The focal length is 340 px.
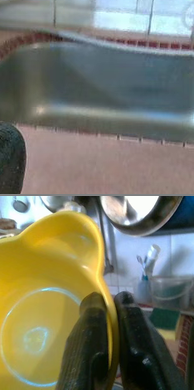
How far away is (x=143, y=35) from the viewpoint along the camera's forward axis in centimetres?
64.4

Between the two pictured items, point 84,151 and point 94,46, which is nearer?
point 84,151

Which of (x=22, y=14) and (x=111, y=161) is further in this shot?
(x=22, y=14)

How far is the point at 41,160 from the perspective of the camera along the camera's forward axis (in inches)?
10.31

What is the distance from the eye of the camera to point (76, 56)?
60.8cm

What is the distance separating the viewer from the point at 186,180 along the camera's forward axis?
0.247 metres

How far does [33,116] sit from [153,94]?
22.3cm

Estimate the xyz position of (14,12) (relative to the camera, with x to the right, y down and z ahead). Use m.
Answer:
(-0.164, -0.168, 0.675)

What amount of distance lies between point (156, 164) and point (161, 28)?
0.438m

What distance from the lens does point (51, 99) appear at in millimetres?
623

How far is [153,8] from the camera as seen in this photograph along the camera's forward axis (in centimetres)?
64.3

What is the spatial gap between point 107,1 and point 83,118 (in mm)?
227

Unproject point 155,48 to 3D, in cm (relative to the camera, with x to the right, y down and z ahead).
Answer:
(10.0, -8.3, 58.6)

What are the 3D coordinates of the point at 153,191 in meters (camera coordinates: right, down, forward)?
(0.040, 0.067, 0.235)

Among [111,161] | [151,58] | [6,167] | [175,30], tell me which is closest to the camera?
[6,167]

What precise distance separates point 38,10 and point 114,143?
17.86 inches

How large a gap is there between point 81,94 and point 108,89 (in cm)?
5.1

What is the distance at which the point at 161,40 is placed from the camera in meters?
0.620

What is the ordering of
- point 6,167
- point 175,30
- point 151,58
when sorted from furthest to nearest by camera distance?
point 175,30
point 151,58
point 6,167

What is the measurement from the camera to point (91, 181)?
0.788 ft

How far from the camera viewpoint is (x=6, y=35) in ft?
1.942

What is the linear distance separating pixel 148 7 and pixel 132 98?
0.567 feet
